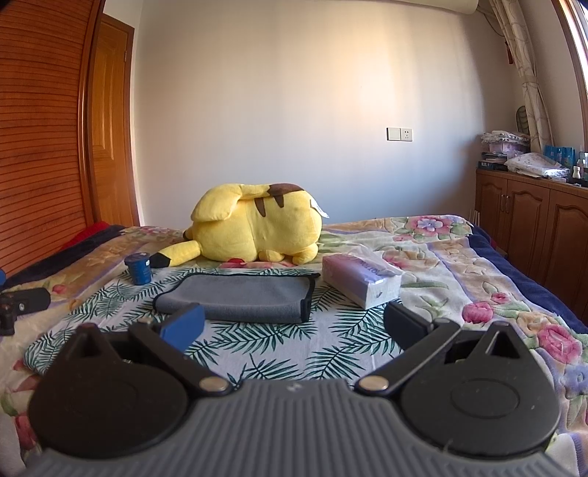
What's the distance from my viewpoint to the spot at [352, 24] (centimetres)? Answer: The spot at [352, 24] sits about 134.0cm away.
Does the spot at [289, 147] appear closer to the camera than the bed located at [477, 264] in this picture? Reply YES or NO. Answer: NO
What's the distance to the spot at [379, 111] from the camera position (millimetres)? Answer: 1508mm.
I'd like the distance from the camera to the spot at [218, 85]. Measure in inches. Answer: It's 61.0in away.
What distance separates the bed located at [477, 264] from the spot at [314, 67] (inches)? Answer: They're about 58.5in apart.
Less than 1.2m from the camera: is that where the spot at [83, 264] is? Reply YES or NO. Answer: YES
